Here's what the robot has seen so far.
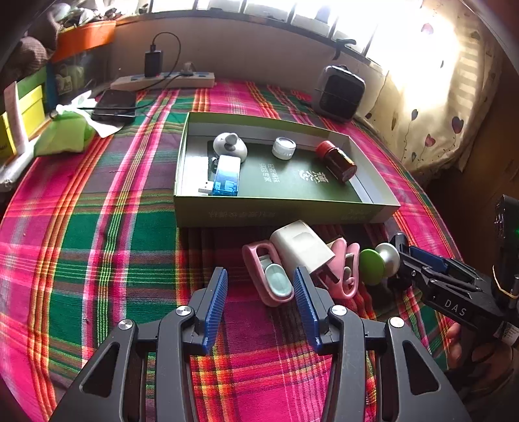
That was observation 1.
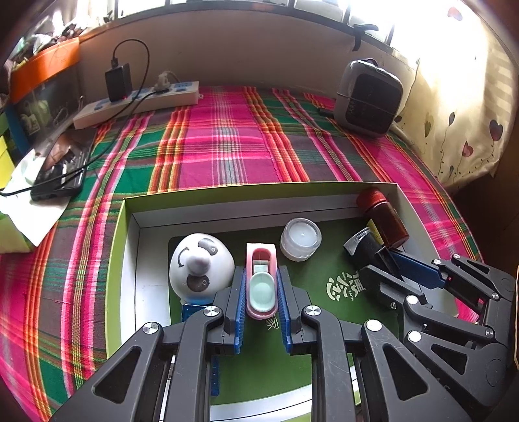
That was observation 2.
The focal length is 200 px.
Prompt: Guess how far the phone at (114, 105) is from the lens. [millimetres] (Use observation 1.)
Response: 217 millimeters.

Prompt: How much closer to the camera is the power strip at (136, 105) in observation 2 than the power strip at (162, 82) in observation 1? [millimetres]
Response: 100 millimeters.

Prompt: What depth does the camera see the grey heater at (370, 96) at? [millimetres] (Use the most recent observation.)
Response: 245 millimeters.

